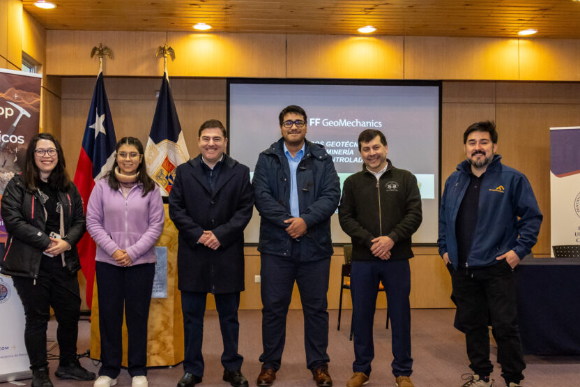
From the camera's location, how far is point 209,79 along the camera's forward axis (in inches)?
270

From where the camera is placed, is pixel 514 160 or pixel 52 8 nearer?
pixel 52 8

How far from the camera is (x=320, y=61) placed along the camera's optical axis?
21.9ft

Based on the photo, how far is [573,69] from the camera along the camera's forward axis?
690 cm

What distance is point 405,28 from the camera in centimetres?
646

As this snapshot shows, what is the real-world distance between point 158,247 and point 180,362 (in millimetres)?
839

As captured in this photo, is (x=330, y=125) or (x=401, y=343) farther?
(x=330, y=125)

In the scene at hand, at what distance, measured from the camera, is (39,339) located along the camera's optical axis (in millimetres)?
3396

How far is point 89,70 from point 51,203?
10.8 ft

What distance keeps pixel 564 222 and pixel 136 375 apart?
5.00 metres

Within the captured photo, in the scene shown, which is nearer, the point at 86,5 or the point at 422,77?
the point at 86,5

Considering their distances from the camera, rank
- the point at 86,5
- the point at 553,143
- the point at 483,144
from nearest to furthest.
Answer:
1. the point at 483,144
2. the point at 86,5
3. the point at 553,143

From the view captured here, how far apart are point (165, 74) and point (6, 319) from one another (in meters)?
2.50

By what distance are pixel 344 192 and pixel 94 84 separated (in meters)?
4.29

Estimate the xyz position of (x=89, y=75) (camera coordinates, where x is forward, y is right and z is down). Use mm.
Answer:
(6359, -2216, -1300)

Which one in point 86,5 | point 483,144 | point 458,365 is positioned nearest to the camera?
point 483,144

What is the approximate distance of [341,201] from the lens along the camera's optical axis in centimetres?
363

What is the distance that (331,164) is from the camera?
11.9ft

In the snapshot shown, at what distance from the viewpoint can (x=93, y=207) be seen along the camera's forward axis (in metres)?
3.48

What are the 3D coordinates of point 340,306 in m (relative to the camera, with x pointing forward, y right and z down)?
(5.23, 0.45, 1.02)

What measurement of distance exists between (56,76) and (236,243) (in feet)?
13.6

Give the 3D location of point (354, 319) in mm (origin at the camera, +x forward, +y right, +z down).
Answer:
(3532, 390, 768)

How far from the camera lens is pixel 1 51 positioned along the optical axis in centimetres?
486
